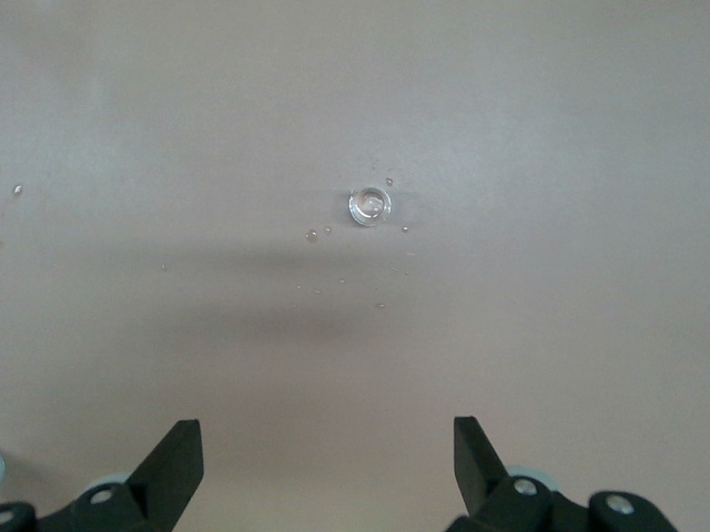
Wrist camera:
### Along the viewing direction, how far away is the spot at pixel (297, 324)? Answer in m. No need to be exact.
0.61 m.

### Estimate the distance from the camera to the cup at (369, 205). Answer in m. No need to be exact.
0.58 m.

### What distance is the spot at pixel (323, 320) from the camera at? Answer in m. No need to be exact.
0.61 m.

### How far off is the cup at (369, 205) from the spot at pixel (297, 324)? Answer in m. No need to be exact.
0.20 m.

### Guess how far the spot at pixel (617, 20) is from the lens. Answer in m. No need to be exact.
0.53 m.

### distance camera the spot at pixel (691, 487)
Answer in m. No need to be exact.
0.62 m.

